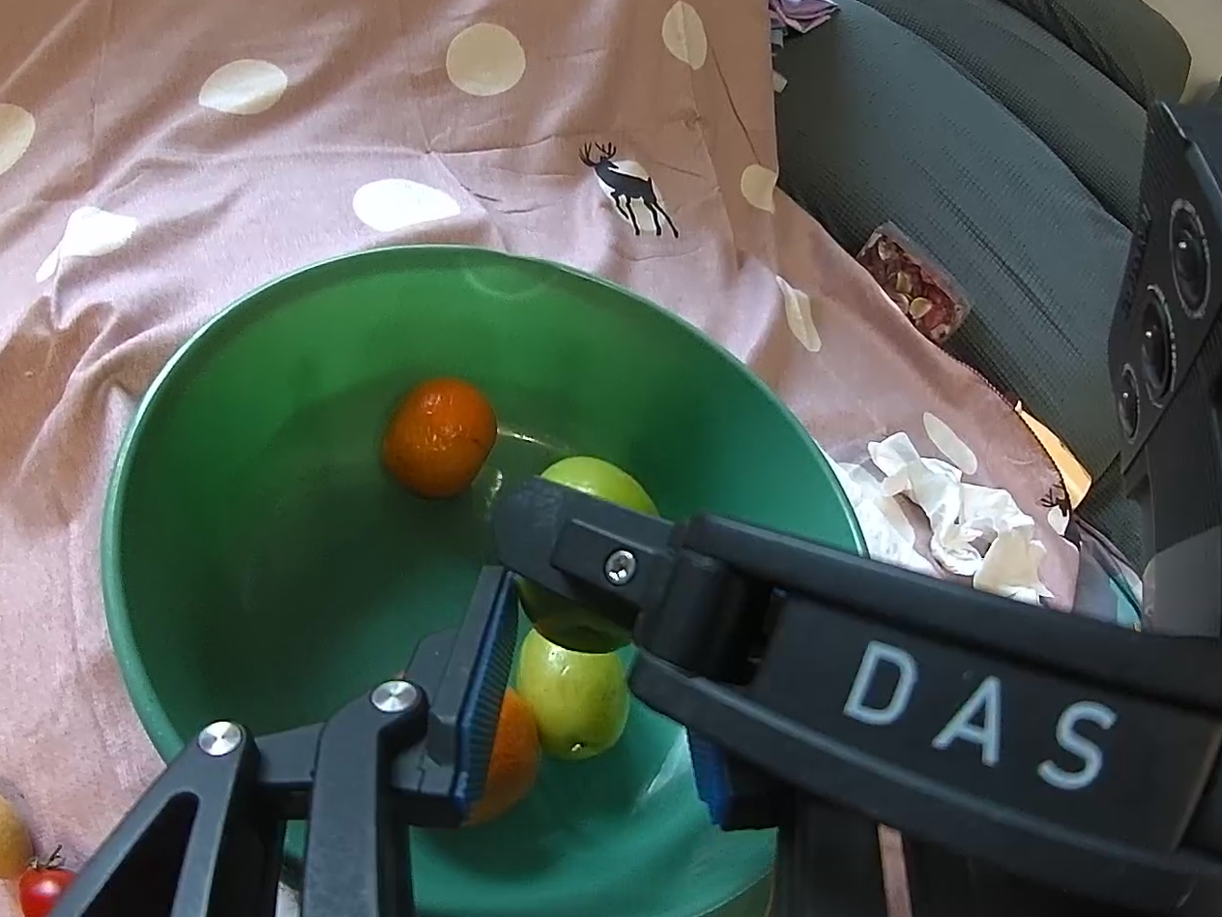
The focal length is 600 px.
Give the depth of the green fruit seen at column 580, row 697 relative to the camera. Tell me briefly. Around 154 mm.
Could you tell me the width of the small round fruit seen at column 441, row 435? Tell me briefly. 36 mm wide.
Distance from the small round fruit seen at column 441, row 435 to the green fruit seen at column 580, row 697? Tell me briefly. About 97 mm apart.
